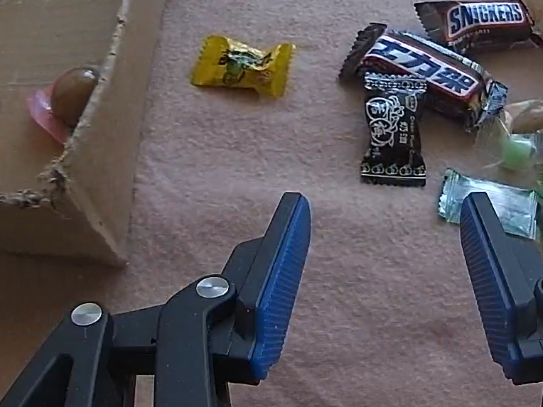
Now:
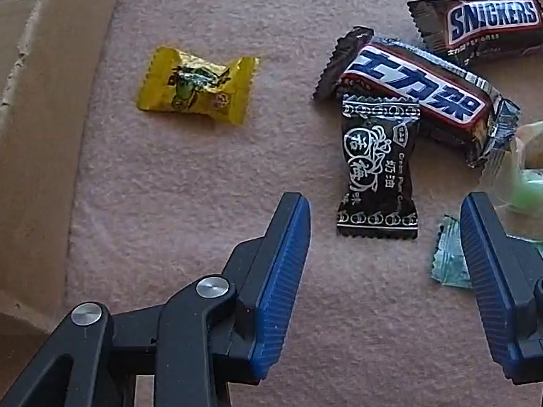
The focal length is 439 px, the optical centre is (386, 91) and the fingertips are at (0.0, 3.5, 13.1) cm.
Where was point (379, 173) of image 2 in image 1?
[395, 131]
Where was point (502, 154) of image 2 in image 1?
[493, 121]
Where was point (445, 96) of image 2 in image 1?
[446, 74]
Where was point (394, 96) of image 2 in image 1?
[406, 74]
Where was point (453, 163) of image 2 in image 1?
[453, 129]
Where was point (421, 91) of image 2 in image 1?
[427, 71]
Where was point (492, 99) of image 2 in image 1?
[484, 79]
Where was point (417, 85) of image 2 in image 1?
[423, 66]
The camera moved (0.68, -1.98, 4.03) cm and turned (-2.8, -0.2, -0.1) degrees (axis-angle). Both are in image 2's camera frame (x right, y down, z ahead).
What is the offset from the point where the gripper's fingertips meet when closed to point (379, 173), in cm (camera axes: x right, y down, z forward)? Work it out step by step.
In image 1: (395, 131)
Lens distortion: small
Without the rotation = (395, 131) rotated by (2.8, 0.2, 0.1) degrees = (396, 109)
Disparity in y = 109 - 173 = -64 px
Pixels from centre = 109 - 91 = 18 px
Depth = (focal length · move down - pixels from centre · move ahead) / disparity = (439 · (-1.98) - 18 · 4.03) / (-64) = (-869.22 - 72.54) / (-64) = -941.76 / (-64) = 14.7 cm
Right of the camera = (x - centre x) · depth / focal length = (379 - 386) · 14.7 / 439 = -0.2 cm
Down from the camera = (y - centre y) · depth / focal length = (173 - 91) · 14.7 / 439 = 2.7 cm
Offset = (right, down, depth) - fingertips = (-0.2, 2.7, 14.7) - (0.0, 3.5, 13.1) = (-0.2, -0.8, 1.6) cm
Would the fingertips close on that exact spot? no
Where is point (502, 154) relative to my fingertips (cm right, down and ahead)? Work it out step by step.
In image 1: (493, 121)
Lens distortion: small
Without the rotation = (493, 121) rotated by (2.8, 0.2, 0.1) degrees = (494, 100)
Disparity in y = 100 - 154 = -54 px
Pixels from centre = 100 - 91 = 9 px
Depth = (focal length · move down - pixels from centre · move ahead) / disparity = (439 · (-1.98) - 9 · 4.03) / (-54) = (-869.22 - 36.27) / (-54) = -905.49 / (-54) = 16.8 cm
Right of the camera ≈ 4.6 cm
Down from the camera ≈ 2.5 cm
Offset = (right, down, depth) - fingertips = (4.6, 2.5, 16.8) - (0.0, 3.5, 13.1) = (4.6, -1.0, 3.7) cm
Would the fingertips close on that exact spot? no
